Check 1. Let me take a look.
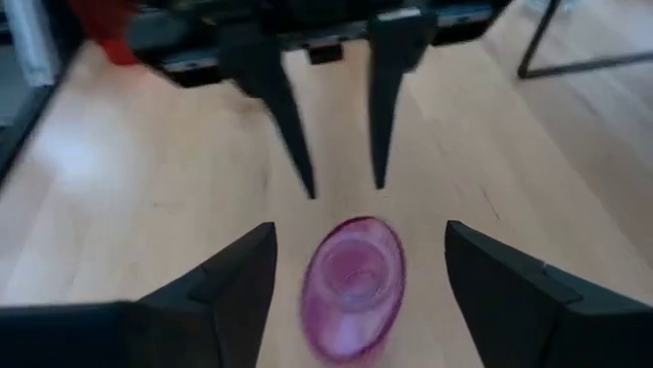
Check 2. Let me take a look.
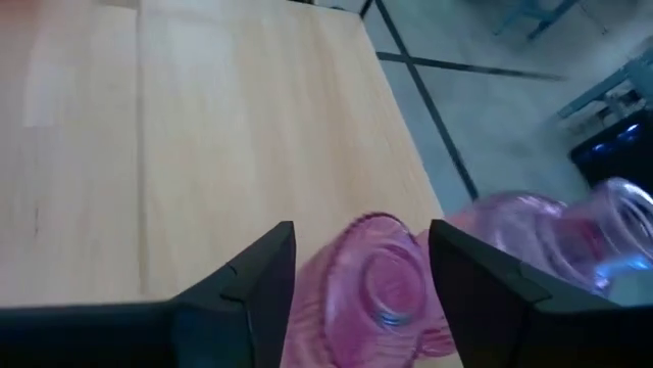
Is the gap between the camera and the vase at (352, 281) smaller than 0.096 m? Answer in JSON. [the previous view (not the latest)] {"value": false}
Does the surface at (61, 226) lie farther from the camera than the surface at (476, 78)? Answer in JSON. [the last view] {"value": false}
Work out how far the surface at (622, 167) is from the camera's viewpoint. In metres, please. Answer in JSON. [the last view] {"value_m": 2.152}
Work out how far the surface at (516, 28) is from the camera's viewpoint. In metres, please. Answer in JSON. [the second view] {"value_m": 2.976}
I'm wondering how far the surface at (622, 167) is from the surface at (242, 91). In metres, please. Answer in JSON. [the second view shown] {"value_m": 2.772}
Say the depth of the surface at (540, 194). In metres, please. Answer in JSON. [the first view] {"value_m": 0.242}
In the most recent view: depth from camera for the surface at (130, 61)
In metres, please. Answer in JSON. {"value_m": 0.382}
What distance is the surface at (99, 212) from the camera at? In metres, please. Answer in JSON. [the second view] {"value_m": 0.295}
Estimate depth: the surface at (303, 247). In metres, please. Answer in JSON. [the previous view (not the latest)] {"value_m": 0.232}
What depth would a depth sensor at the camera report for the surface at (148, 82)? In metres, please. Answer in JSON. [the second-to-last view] {"value_m": 0.369}
